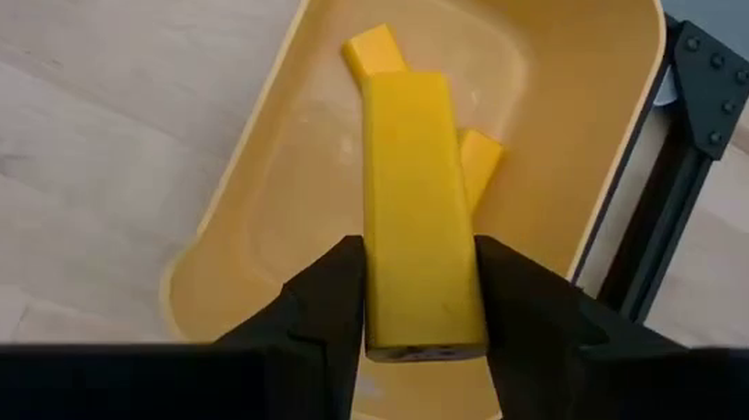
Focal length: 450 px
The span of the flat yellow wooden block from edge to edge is 22 millimetres.
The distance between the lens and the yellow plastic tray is 200 millimetres.
